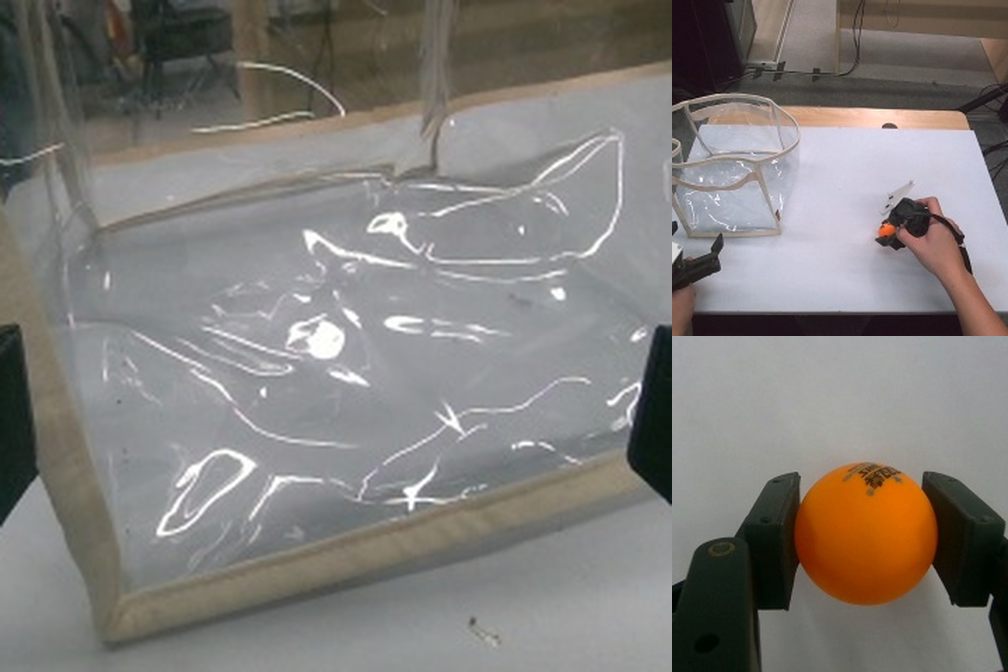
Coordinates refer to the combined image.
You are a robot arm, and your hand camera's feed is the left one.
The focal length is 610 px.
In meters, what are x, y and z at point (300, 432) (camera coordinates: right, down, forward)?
(-0.012, 0.032, 0.203)

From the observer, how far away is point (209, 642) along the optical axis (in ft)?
0.469

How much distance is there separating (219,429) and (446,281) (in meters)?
0.128

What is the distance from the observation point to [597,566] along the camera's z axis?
0.523 feet

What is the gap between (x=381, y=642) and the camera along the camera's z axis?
0.143 m

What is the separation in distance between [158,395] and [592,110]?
0.393 m

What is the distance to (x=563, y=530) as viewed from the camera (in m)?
0.168

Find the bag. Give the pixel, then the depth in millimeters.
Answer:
[331,378], 224 millimeters

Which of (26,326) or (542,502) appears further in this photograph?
(542,502)

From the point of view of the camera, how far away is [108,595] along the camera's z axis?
0.461 ft

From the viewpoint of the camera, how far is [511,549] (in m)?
0.163

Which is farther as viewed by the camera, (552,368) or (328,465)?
(552,368)

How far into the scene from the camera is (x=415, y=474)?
18.8 centimetres

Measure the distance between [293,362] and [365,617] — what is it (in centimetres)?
10.5

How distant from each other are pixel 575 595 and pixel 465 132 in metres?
0.353

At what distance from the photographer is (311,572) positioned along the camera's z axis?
152mm

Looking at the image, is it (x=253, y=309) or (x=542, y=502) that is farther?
(x=253, y=309)

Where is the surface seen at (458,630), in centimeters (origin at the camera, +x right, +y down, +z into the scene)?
(2.8, 6.9, 14.5)
